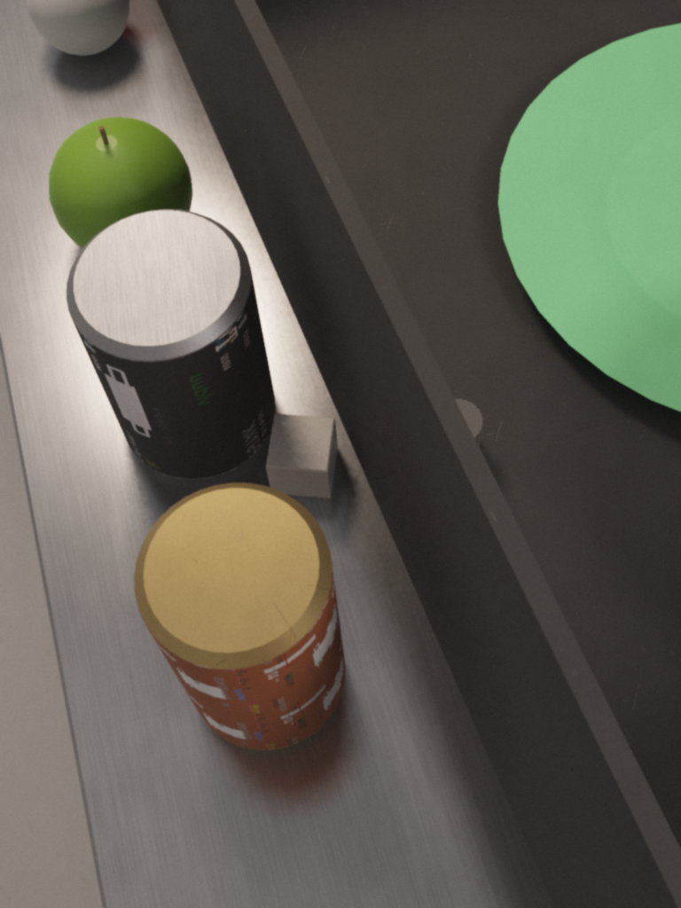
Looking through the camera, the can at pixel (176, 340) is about 16.5 in away.
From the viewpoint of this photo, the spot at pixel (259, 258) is 22.6 in away.
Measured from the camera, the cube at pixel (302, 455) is 19.2 in away.
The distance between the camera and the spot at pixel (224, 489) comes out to 14.8 in.
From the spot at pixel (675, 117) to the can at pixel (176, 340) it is 13.1 in.
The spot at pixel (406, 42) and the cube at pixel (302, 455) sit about 11.4 in from each other.
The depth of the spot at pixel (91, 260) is 17.3 in.
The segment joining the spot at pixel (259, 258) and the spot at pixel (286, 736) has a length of 10.0 in.
